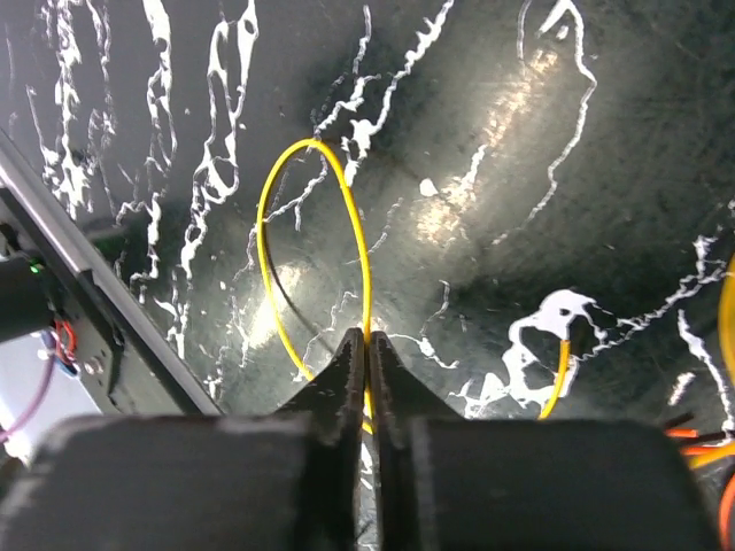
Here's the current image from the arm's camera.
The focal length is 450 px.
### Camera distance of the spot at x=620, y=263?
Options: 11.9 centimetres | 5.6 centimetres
11.9 centimetres

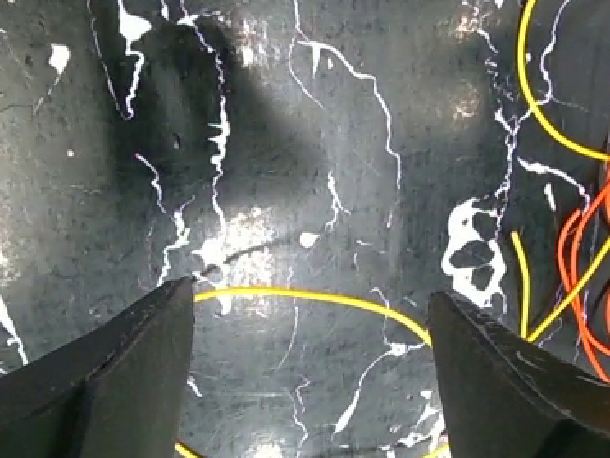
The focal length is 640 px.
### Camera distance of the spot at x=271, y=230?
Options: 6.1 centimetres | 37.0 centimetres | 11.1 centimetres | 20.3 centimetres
20.3 centimetres

